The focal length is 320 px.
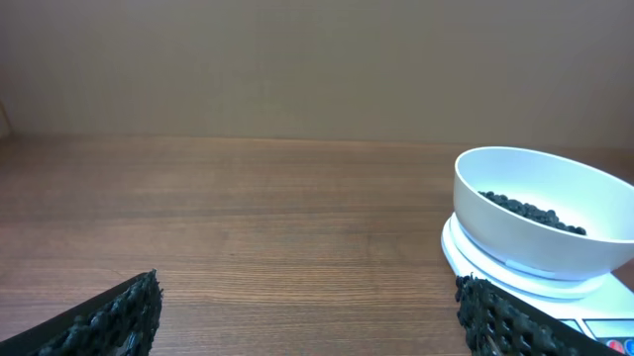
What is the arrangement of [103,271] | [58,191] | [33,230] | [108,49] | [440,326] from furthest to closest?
[108,49] → [58,191] → [33,230] → [103,271] → [440,326]

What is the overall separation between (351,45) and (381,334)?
1.481ft

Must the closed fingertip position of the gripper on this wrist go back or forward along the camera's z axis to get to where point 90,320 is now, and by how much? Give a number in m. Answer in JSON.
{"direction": "back", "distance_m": 0.029}

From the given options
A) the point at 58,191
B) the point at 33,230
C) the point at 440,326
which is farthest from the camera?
the point at 58,191

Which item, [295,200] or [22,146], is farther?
[22,146]

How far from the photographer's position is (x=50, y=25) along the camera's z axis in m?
0.51

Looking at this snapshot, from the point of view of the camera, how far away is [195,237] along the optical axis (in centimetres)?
36.2

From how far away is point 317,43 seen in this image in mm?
541

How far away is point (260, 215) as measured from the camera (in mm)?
405

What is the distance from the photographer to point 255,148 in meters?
0.57

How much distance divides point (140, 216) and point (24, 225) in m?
0.12

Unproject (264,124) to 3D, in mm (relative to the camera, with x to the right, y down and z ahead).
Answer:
(-102, -104, 608)

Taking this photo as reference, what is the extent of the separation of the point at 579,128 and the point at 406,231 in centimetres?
51.1

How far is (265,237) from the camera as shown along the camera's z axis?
0.37 meters

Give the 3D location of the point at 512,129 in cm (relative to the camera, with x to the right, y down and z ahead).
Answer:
(38.6, -9.9, 63.3)

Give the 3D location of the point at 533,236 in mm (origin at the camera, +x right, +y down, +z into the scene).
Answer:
(169, 46, 250)

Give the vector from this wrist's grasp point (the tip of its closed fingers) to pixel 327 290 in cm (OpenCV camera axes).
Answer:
(1.0, 7.3, 21.2)

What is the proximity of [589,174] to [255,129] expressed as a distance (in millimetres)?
500

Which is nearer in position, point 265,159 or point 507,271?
point 507,271

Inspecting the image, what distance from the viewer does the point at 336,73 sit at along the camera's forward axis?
56.8 cm

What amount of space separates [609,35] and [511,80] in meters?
0.17

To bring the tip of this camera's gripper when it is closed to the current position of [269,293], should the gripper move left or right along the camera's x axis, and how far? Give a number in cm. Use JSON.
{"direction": "left", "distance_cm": 4.4}

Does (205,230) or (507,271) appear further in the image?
(205,230)

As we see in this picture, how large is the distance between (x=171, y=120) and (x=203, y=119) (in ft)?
0.19

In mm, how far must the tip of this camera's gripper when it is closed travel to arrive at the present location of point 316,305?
213

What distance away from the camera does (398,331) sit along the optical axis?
0.894 ft

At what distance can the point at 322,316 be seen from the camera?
28.2 centimetres
